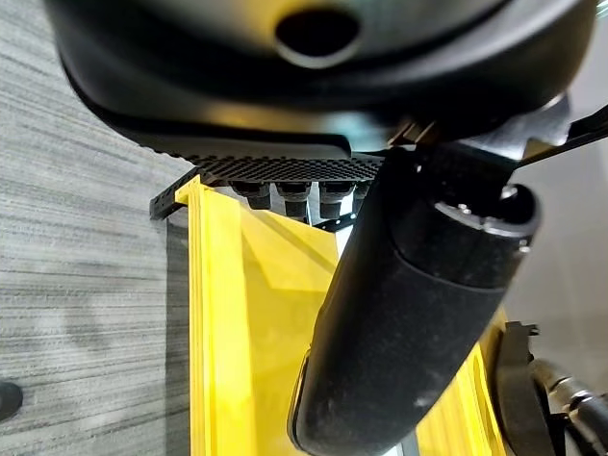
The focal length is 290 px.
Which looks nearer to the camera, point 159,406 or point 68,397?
point 68,397

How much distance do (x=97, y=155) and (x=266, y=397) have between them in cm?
58.6

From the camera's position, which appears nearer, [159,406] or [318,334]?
[318,334]

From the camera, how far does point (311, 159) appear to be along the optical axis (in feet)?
0.238

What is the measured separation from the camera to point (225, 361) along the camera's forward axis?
0.486m

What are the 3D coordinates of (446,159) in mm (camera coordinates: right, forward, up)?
(28, 57, 14)

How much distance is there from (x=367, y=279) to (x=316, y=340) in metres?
0.030

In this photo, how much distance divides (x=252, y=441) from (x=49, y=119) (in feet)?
2.269

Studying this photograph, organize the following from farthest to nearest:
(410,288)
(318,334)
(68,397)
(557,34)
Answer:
1. (68,397)
2. (318,334)
3. (410,288)
4. (557,34)

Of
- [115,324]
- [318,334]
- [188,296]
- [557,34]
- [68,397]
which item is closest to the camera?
[557,34]

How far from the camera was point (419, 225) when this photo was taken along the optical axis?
2.28 inches

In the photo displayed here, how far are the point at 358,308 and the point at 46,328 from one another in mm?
624

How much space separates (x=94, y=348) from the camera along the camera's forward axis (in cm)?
52.6

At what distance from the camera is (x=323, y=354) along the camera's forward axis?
8.1cm

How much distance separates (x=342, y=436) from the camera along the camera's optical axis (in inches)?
3.39

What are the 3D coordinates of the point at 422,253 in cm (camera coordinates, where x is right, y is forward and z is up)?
(2.5, 5.9, -0.5)

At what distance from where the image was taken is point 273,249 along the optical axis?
64.9cm

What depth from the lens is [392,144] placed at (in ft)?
0.200

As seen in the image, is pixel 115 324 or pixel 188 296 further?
pixel 188 296

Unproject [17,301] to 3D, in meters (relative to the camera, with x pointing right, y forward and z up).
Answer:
(-0.456, 0.474, -0.118)

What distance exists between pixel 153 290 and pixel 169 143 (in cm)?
64.4

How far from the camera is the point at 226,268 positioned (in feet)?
1.785

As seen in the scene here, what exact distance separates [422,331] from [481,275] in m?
0.019
